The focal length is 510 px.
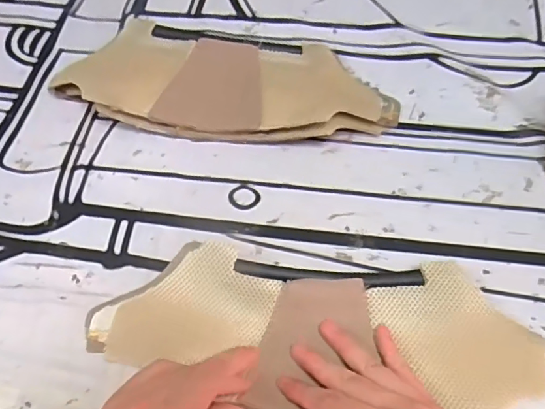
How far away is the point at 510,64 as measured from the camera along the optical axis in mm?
591

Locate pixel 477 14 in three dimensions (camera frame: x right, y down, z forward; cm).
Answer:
(24.9, -22.8, 64.2)

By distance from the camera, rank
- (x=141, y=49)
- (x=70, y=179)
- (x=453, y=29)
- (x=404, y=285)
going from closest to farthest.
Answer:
(x=404, y=285), (x=70, y=179), (x=141, y=49), (x=453, y=29)

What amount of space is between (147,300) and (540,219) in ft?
1.206

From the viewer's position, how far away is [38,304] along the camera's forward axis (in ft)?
1.383

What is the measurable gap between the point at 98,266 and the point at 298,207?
0.191 m

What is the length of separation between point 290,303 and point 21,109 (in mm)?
367

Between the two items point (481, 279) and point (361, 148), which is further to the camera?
point (361, 148)

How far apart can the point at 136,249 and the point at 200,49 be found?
0.235m

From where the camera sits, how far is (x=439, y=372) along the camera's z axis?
0.387 meters

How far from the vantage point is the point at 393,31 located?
0.620 metres

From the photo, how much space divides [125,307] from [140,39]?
0.306 m

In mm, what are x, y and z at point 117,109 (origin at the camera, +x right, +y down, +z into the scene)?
(-154, -93, 516)

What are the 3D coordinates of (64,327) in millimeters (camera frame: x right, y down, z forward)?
(-172, 102, 409)

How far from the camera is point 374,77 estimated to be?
584mm

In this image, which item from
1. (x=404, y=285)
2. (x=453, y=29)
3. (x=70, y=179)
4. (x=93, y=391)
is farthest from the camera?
(x=453, y=29)

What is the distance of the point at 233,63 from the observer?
1.815 ft

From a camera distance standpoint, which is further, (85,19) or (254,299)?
(85,19)

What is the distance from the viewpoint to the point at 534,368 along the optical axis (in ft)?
1.264

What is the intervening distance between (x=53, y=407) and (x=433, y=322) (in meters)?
0.307

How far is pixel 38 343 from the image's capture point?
0.401 metres

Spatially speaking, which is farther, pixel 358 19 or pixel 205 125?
pixel 358 19

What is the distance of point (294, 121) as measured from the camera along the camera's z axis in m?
0.503
